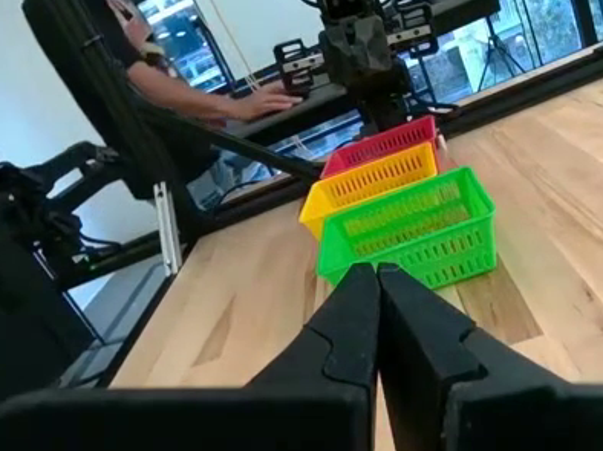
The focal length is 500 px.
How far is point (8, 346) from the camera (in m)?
2.20
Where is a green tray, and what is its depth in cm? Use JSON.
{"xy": [410, 223], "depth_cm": 49.4}
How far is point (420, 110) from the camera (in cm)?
76.3
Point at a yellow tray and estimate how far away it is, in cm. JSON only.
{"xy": [407, 167], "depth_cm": 59.2}
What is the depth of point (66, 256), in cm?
83.7
